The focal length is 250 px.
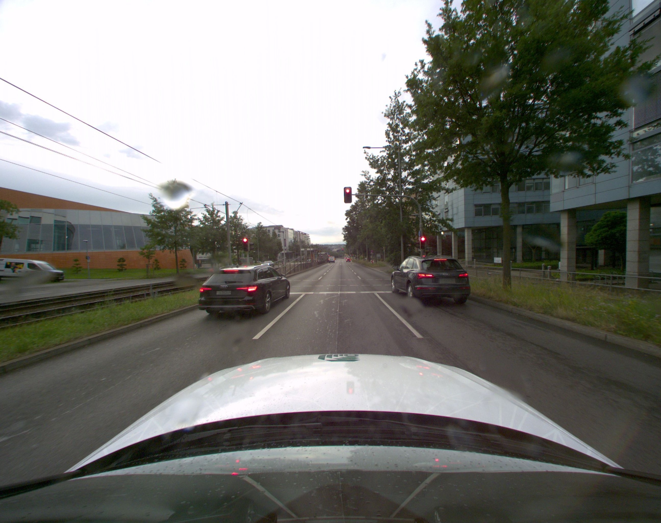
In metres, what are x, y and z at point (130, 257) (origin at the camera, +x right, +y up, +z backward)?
(-38.27, 0.51, -46.32)

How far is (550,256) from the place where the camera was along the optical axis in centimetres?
3759

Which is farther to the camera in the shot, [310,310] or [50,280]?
[50,280]

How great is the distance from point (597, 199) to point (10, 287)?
4945 cm

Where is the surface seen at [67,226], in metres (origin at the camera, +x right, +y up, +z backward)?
(-45.80, 5.73, -42.26)

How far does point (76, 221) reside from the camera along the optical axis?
42274 mm

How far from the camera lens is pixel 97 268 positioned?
4248 centimetres

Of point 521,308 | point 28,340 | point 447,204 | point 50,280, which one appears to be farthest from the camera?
point 447,204

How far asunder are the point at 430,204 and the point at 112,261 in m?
53.4

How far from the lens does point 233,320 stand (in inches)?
252

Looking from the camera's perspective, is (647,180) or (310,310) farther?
(647,180)

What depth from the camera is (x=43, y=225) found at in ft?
135

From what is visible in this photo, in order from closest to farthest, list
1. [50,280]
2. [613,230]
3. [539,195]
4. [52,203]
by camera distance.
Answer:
[613,230]
[50,280]
[539,195]
[52,203]

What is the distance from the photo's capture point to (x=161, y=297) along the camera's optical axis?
9679 mm

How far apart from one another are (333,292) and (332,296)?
1191mm

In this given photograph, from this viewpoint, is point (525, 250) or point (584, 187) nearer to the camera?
point (584, 187)

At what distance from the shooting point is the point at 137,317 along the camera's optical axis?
20.4 ft

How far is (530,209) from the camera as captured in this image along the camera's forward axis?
41308mm

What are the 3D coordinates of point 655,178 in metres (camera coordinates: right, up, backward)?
(18.38, 4.60, -14.19)

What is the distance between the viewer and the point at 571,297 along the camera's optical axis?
268 inches

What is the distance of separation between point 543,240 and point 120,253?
226ft

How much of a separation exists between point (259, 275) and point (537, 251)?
45.5 m

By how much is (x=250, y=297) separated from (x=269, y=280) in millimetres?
1282
